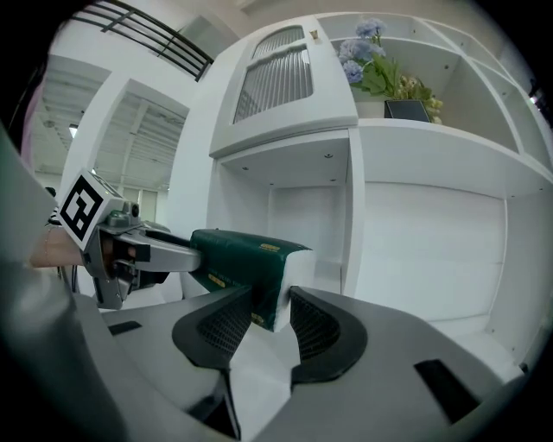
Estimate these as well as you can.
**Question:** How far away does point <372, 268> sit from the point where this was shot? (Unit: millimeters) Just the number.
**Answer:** 316

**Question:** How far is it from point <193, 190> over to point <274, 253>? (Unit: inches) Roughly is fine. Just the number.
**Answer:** 35

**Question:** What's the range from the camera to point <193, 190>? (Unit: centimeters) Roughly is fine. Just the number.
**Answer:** 77

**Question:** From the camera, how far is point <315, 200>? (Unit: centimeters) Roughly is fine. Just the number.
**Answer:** 40

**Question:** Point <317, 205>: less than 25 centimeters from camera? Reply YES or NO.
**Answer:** NO

